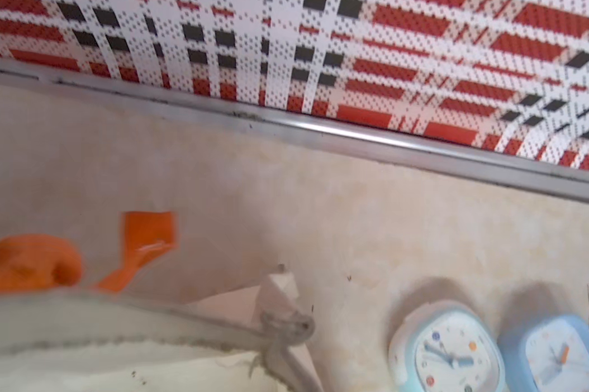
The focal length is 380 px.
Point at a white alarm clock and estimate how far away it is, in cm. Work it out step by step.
Location: (445, 361)
Edges: (400, 391), (493, 340)
Size in pixels = √((493 − 400)² + (391 − 340)²) = 106 px
Physical size ≈ 10.0 cm
Depth = focal length × physical size / size in pixels = 380 × 10.0 / 106 = 35.8 cm
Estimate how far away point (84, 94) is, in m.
0.40
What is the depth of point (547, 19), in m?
0.32
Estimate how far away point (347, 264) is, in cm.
38.9
